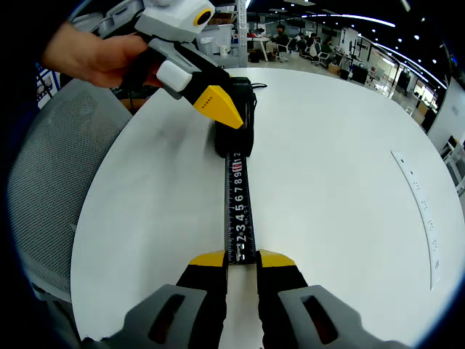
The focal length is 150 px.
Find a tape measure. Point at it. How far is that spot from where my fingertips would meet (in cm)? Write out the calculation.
Where the fingertips would meet: at (243, 248), depth ≈ 12.5 cm
Tape measure: at (240, 241), depth ≈ 11.7 cm
Ahead = object depth - fingertip depth = 11.7 - 12.5 = -0.8 cm
Right of the fingertips ≈ -0.3 cm
Down from the fingertips ≈ -1.1 cm
Total distance = sqrt(ahead^2 + right^2 + down^2) = sqrt((-0.8)^2 + (-0.3)^2 + (-1.1)^2) = 1.4 cm
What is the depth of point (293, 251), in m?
0.124
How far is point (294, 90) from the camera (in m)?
0.324
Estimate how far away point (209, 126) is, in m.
0.236
